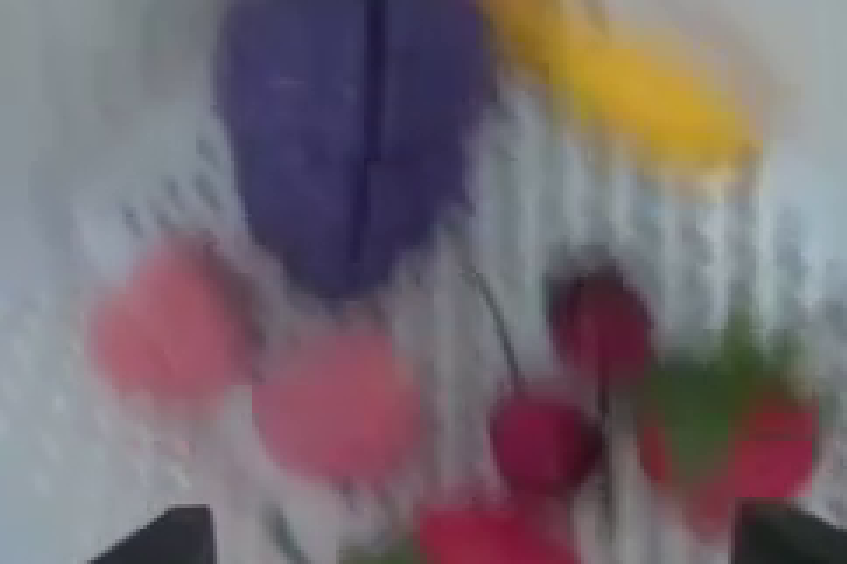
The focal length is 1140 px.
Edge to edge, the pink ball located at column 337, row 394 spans 0.033m.
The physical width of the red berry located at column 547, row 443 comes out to 0.021m.
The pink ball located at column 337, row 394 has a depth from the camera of 0.217m.
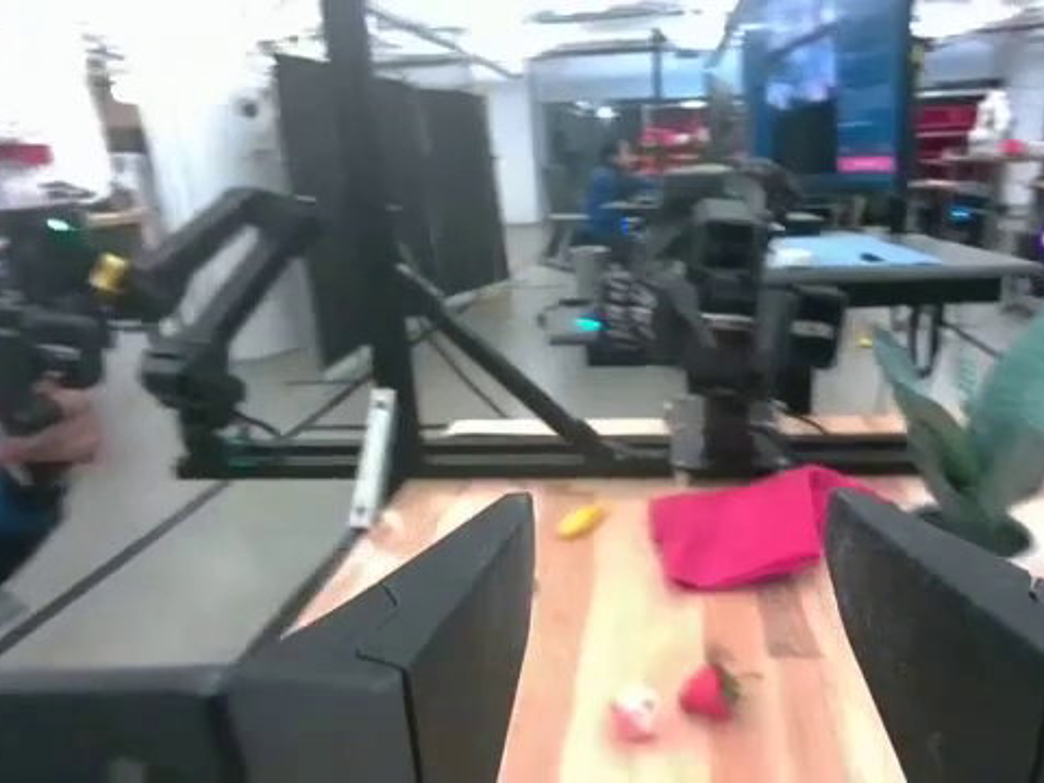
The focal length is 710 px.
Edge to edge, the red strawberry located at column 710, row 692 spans 0.035m.
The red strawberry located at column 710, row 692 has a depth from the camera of 0.441m.
